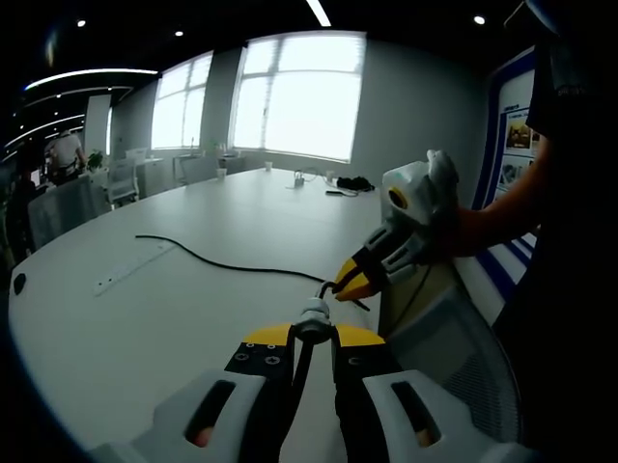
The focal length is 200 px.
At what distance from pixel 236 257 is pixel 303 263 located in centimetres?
18.1

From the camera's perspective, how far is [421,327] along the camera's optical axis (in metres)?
0.27

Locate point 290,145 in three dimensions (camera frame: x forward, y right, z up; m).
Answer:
(2.601, -0.301, 1.211)

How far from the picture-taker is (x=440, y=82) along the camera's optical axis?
155.2 centimetres

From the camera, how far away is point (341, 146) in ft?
7.85

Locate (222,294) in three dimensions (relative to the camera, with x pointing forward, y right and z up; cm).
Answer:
(38.2, -18.6, -12.6)

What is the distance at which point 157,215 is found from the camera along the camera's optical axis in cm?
67.4

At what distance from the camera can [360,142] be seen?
7.291 ft

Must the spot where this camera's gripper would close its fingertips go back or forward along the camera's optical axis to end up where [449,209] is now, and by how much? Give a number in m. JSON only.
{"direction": "forward", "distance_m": 0.061}

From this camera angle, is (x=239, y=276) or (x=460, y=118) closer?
(x=239, y=276)

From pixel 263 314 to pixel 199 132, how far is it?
12.294ft

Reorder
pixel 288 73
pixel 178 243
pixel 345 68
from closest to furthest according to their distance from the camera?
pixel 178 243, pixel 345 68, pixel 288 73

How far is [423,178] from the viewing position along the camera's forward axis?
173mm

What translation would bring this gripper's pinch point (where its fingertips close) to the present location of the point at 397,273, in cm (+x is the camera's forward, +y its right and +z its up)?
(8.8, 8.8, 1.6)

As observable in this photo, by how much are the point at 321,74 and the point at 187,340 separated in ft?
9.53

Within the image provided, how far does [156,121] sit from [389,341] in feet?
17.85

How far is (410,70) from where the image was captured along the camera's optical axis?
1.63 m

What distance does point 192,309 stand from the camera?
0.33 metres

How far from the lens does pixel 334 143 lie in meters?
2.40

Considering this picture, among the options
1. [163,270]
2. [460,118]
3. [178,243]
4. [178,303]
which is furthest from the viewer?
[460,118]

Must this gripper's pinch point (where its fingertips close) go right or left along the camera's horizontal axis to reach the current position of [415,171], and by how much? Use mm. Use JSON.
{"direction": "right", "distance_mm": 101}

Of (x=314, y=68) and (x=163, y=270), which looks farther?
(x=314, y=68)

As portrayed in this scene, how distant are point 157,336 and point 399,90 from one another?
2.75m

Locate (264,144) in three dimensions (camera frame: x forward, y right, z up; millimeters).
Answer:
(2702, -695, 1296)

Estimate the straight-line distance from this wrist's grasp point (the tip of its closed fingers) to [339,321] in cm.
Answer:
27.5

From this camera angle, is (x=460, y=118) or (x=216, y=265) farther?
(x=460, y=118)

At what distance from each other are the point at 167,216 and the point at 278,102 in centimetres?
246.1
